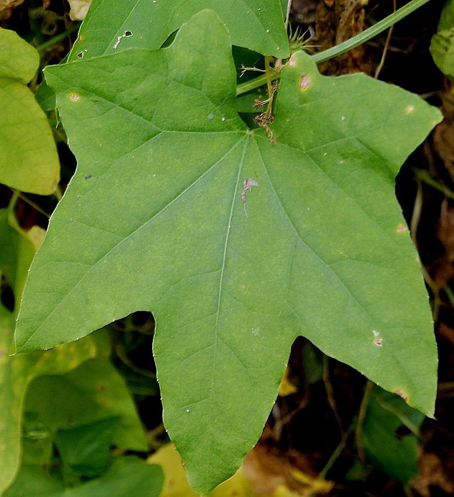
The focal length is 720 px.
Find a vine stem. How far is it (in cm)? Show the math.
Pixel: (362, 420)
Edge pixels: (359, 458), (368, 379)
Size in the image = √((368 − 359)² + (458 − 379)²) = 80 px
Real size ≈ 2.6 cm
Depth = focal length × real size / size in the image = 720 × 2.6 / 80 = 23.4 cm
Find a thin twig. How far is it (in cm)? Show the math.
Pixel: (415, 242)
Edge pixels: (415, 177), (436, 320)
Size in the image = √((436 − 415)² + (320 − 177)²) = 145 px
Real size ≈ 4.0 cm
Depth = focal length × real size / size in the image = 720 × 4.0 / 145 = 19.9 cm
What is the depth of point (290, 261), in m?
0.149
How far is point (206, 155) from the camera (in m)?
0.150
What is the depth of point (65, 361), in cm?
18.0
